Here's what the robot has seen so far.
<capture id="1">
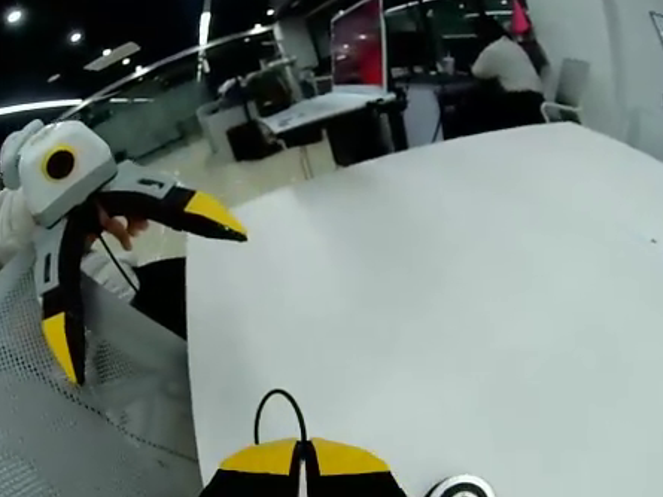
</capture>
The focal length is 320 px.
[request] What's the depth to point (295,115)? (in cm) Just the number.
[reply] 66.2
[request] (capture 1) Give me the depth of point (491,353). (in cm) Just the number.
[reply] 21.3
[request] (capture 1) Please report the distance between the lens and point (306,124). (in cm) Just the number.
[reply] 57.0
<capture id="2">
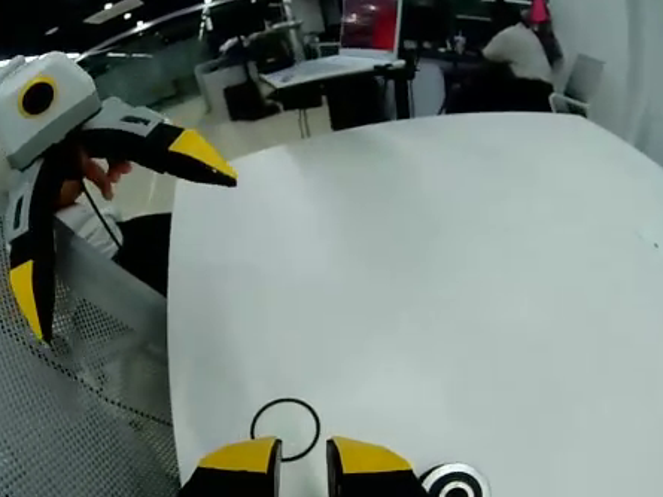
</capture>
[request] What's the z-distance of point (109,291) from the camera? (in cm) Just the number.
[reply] 22.5
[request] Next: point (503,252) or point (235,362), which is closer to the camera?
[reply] point (235,362)
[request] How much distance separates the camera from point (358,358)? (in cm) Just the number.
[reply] 20.6
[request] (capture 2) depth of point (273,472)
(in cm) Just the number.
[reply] 7.5
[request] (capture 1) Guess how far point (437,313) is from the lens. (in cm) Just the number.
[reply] 25.9
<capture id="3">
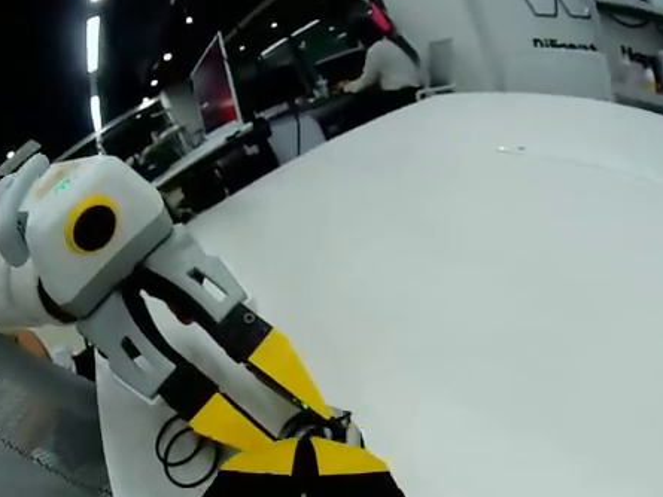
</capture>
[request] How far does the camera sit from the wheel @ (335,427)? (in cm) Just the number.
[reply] 12.5
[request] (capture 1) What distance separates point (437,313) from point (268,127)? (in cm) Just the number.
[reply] 53.3
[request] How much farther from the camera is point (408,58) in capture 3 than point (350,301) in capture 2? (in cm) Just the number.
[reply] 166.4
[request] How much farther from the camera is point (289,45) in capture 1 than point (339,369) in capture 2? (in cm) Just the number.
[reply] 375.0
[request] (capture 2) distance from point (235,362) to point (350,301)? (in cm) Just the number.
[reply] 10.1
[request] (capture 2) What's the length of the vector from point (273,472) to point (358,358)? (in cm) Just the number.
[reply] 13.6
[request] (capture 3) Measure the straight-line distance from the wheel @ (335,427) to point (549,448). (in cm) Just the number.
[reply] 10.4
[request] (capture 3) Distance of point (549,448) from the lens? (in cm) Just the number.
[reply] 9.6
